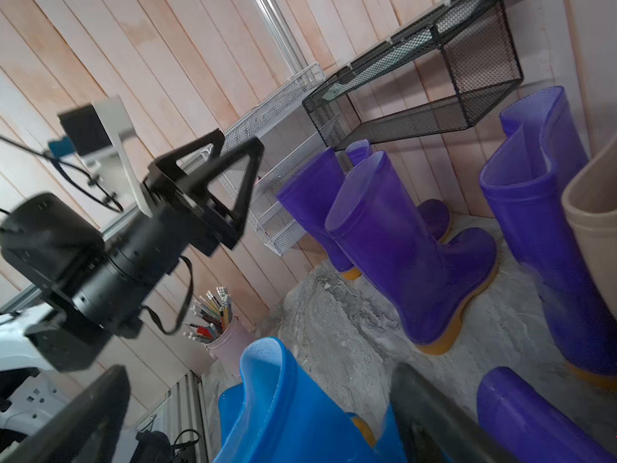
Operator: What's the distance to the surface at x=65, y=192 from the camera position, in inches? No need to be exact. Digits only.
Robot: 21
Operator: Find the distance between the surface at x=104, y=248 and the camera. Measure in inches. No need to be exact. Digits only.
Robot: 9
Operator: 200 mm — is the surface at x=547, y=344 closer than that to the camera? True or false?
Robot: false
